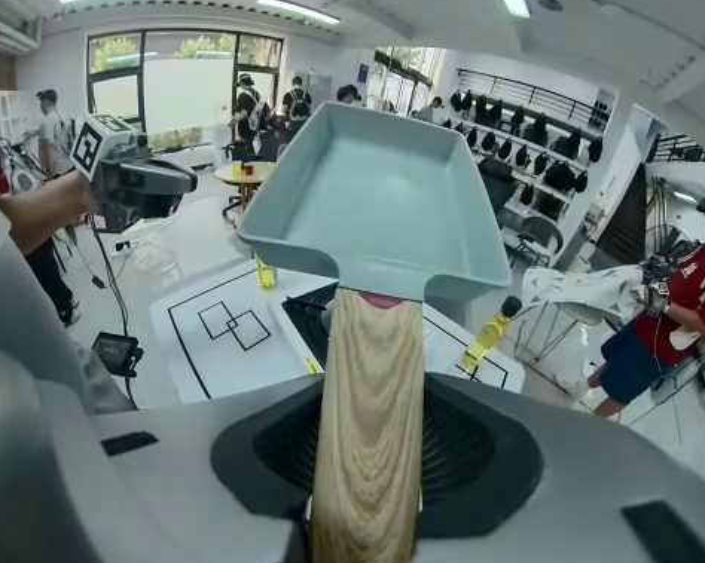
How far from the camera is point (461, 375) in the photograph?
1.520 feet

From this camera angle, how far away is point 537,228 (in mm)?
2133

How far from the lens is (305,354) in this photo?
0.386m

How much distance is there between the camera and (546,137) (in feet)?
5.691

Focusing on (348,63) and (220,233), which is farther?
(348,63)

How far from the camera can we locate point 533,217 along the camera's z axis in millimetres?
2093

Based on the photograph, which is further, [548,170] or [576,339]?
[548,170]

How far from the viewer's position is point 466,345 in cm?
52.3

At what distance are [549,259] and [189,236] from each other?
150.90 inches

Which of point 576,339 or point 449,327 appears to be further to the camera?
point 576,339

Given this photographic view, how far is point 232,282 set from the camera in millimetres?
594

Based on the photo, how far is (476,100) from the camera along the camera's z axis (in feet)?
6.511

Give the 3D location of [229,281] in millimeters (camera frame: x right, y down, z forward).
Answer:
(-343, 4, 597)

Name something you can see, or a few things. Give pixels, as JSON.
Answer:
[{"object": "pan", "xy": [375, 201]}, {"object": "handle", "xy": [374, 433]}]

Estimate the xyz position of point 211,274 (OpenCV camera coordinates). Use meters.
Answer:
(-1.173, -0.046, 1.745)

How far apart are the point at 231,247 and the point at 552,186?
11.930 ft

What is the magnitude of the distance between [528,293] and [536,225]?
1785 millimetres

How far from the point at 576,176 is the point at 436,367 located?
3088 mm
